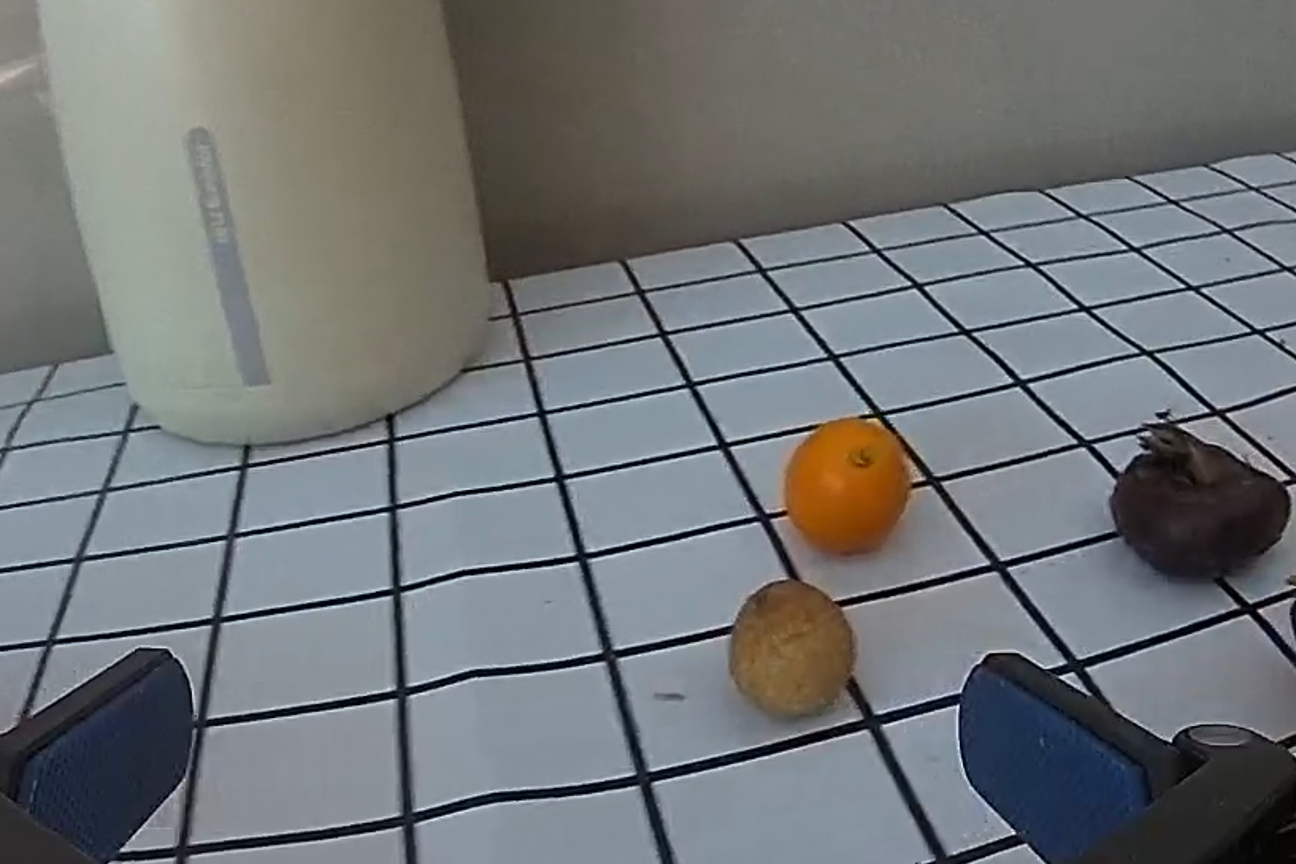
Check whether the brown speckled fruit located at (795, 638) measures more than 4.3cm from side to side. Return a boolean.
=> False
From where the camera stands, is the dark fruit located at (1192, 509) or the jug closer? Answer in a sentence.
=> Checking the dark fruit located at (1192, 509) against the jug, the one with less depth is the dark fruit.
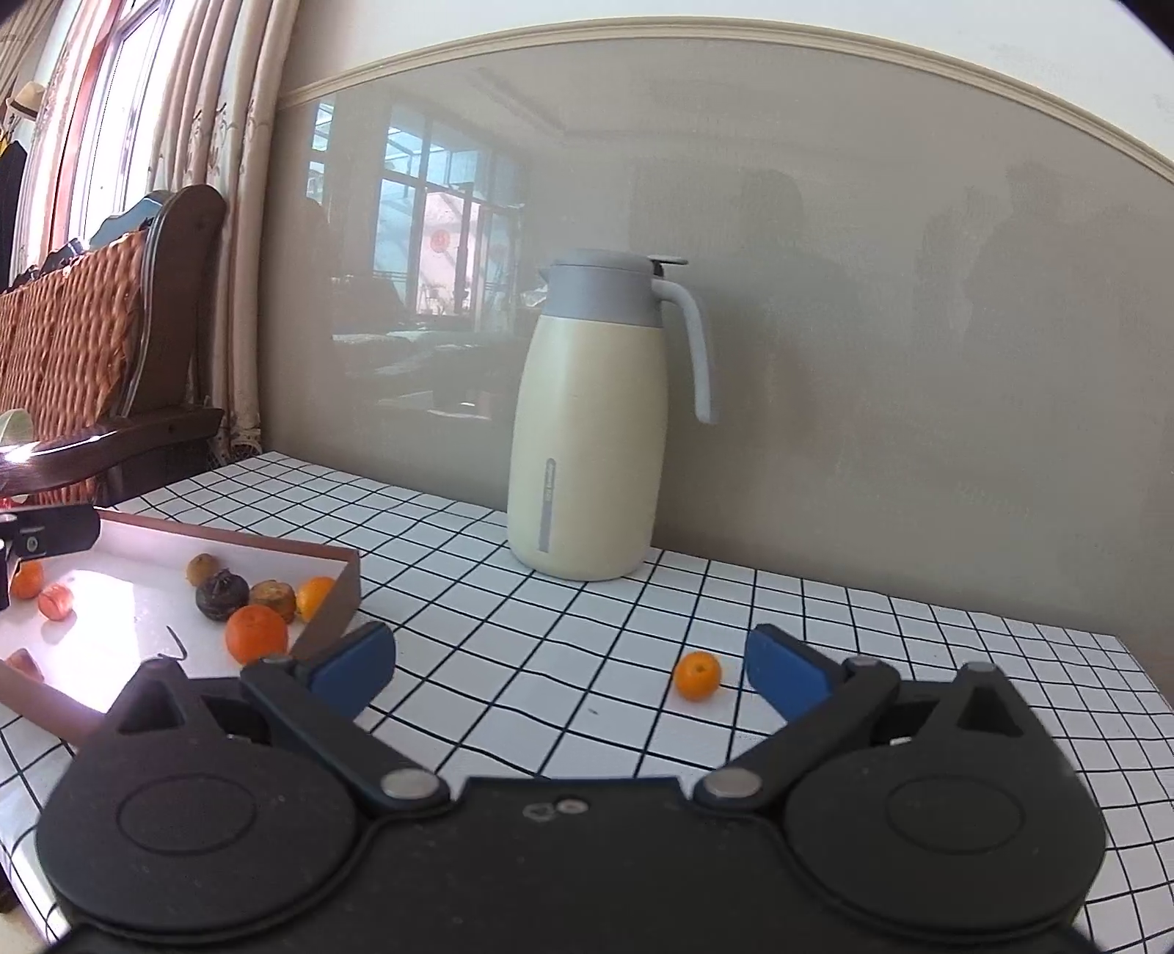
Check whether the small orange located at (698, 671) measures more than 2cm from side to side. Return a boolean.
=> True
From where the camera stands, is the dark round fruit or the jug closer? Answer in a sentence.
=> Checking the dark round fruit against the jug, the one with less depth is the dark round fruit.
